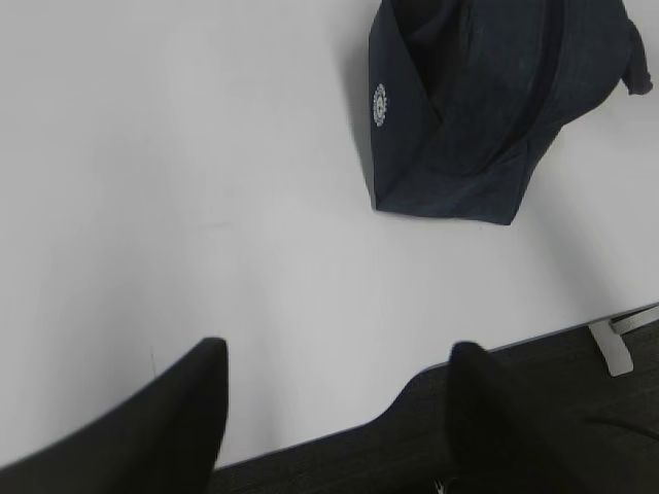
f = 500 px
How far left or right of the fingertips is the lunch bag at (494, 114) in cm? 10 cm right
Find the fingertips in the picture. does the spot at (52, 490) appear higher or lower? lower
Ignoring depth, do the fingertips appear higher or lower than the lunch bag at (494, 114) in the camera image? lower
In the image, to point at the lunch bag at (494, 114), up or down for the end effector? up
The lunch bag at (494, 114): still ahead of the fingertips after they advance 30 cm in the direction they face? no
